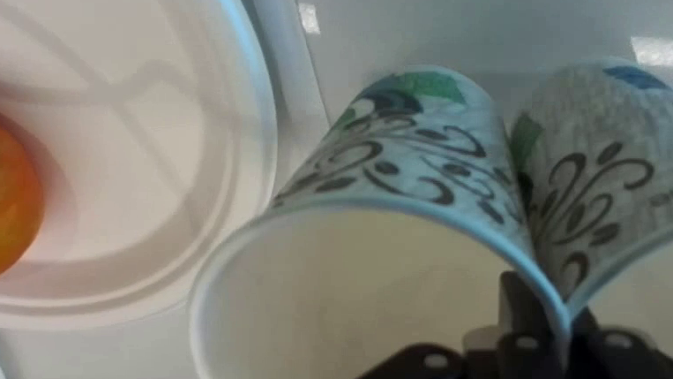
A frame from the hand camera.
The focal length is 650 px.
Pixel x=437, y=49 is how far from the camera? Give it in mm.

230 mm.

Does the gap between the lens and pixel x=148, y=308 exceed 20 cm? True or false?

True.

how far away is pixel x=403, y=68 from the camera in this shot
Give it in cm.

22.5 cm.

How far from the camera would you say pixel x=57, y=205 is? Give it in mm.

285 mm.

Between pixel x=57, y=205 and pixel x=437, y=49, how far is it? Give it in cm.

16.9 cm.

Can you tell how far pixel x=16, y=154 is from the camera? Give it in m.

0.259 m.

